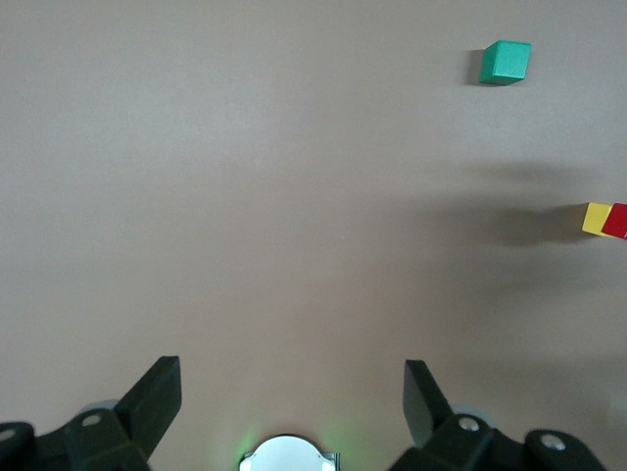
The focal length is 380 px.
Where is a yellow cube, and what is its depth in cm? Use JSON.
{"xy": [598, 211], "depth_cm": 62.4}
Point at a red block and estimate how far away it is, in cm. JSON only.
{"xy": [610, 228], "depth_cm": 58.5}
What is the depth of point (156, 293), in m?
0.69
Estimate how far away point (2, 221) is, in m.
0.67
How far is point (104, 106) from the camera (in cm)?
62.6
